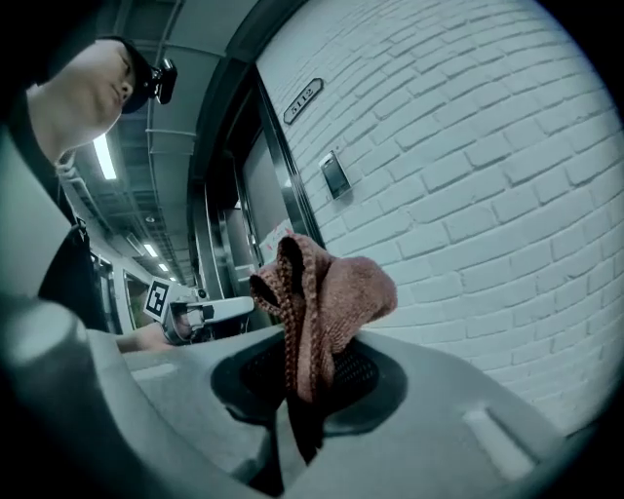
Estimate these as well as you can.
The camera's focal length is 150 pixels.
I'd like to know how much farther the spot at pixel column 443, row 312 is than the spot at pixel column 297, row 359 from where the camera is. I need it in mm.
220 mm

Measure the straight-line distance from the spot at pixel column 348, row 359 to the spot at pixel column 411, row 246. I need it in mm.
357 mm

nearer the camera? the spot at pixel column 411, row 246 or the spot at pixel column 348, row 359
The spot at pixel column 348, row 359

